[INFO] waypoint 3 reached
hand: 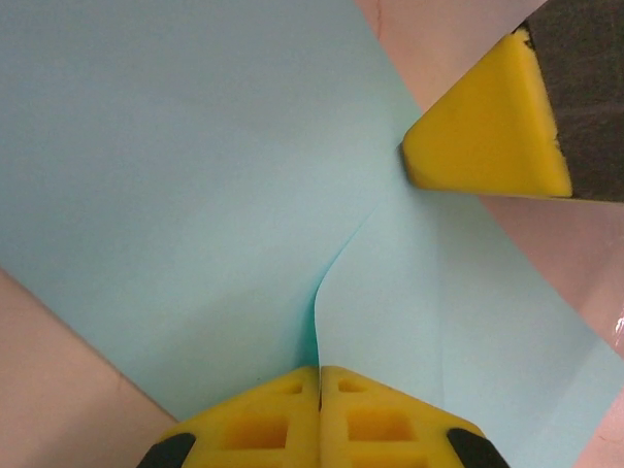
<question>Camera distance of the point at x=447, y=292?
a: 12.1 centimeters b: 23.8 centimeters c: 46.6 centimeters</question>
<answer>a</answer>
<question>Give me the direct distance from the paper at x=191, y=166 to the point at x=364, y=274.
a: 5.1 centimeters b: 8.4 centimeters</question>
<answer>a</answer>
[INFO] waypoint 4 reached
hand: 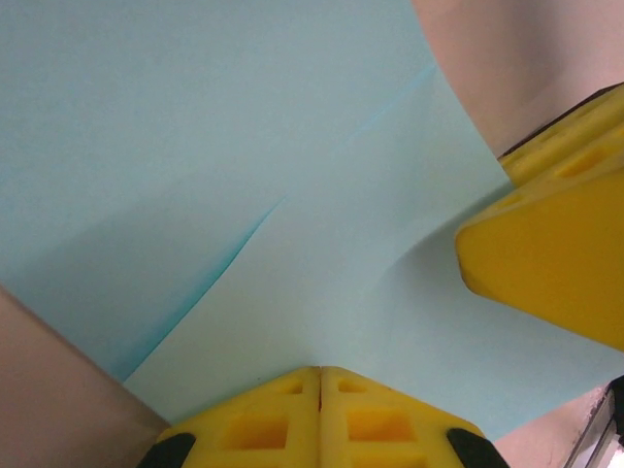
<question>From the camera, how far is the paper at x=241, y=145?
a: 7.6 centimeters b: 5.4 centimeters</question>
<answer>a</answer>
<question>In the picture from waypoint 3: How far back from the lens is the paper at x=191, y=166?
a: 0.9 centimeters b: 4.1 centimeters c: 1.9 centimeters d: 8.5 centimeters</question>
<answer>d</answer>
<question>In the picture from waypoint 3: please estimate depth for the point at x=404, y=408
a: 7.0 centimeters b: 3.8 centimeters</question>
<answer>a</answer>
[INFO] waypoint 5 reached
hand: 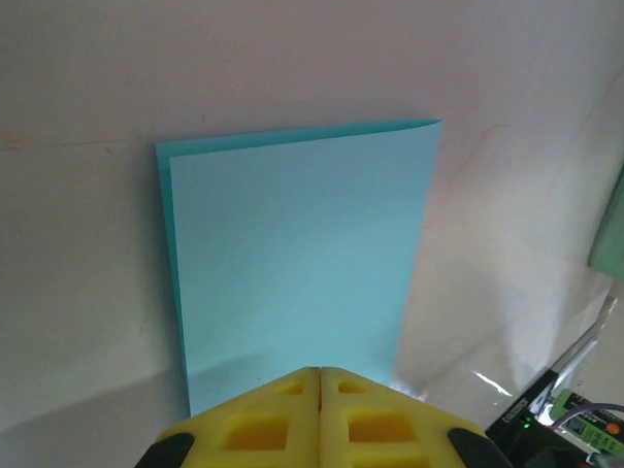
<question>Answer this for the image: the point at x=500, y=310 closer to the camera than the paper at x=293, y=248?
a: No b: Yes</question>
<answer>a</answer>
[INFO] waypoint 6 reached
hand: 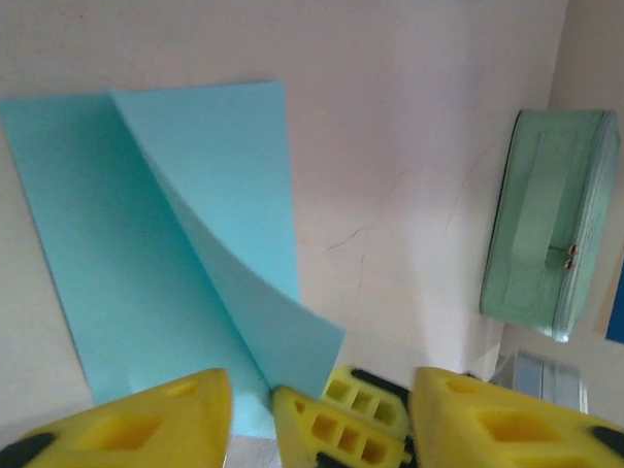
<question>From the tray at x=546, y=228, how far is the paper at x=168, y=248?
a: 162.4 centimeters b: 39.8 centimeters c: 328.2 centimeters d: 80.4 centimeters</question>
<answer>b</answer>
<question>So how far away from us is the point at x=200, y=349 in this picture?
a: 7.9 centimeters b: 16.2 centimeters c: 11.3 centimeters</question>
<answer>b</answer>
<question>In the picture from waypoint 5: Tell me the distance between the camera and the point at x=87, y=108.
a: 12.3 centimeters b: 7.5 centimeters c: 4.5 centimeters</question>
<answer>b</answer>
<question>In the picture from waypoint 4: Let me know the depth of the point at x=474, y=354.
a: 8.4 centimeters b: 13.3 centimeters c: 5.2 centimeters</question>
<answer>b</answer>
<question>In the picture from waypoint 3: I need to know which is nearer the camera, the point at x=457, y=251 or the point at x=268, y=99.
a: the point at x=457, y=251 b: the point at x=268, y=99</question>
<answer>b</answer>
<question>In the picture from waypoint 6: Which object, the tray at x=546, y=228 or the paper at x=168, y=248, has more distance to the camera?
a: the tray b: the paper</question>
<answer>a</answer>
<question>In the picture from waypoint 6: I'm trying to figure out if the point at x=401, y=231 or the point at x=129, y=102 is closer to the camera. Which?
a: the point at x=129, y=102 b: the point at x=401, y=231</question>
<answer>a</answer>
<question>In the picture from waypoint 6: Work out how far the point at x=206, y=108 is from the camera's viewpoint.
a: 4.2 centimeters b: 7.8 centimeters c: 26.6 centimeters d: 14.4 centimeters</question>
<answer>d</answer>
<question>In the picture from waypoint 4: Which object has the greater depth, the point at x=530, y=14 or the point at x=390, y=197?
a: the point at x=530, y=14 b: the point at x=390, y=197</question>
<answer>a</answer>
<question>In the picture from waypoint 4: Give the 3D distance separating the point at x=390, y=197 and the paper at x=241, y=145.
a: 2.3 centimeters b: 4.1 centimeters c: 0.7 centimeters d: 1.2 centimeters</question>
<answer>b</answer>
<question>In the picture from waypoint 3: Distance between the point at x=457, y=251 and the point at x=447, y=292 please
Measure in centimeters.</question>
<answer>1.3 centimeters</answer>
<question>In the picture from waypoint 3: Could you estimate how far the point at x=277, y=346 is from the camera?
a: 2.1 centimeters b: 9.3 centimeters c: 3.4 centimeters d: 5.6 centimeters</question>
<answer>b</answer>
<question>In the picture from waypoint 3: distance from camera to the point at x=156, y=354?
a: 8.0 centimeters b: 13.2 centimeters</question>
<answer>a</answer>
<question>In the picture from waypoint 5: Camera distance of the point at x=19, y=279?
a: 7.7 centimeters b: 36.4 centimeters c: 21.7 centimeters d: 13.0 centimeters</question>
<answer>a</answer>
